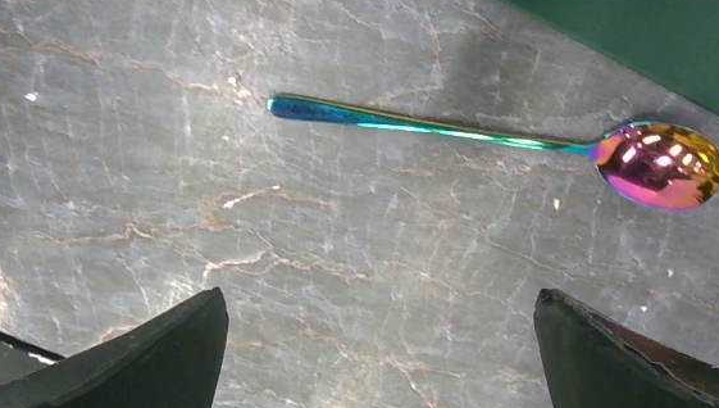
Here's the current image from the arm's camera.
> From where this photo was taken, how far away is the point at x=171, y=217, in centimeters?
Roughly 30.5 centimeters from the viewpoint.
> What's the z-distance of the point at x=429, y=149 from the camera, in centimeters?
27.2 centimeters or so.
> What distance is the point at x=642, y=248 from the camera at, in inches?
Roughly 10.9 inches from the viewpoint.
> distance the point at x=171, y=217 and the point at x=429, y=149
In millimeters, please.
Just about 144 millimeters.
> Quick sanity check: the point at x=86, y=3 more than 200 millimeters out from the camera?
yep
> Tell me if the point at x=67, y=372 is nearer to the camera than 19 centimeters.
yep
